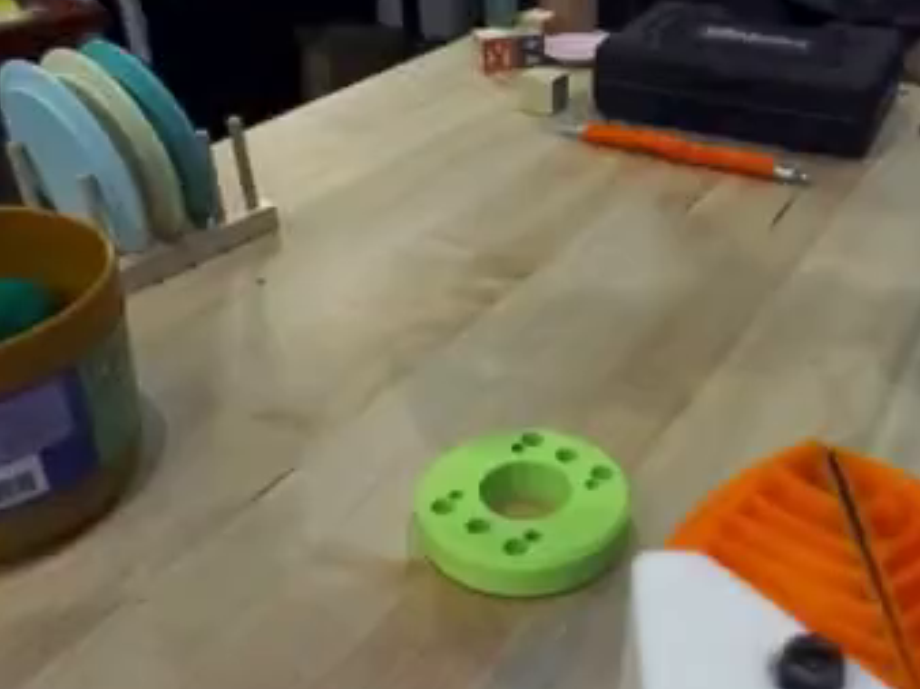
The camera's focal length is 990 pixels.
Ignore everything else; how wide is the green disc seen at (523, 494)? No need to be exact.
I'd put it at 9 centimetres.
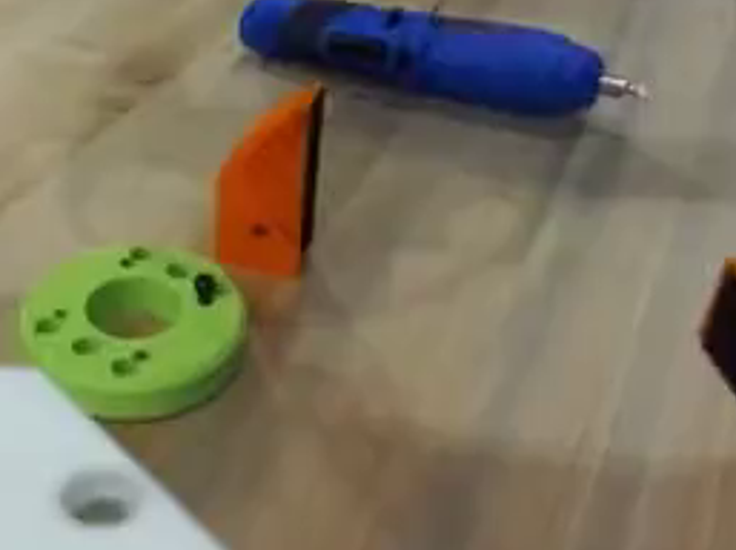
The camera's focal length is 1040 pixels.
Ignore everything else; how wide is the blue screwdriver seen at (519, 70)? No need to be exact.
I'd put it at 4 centimetres.
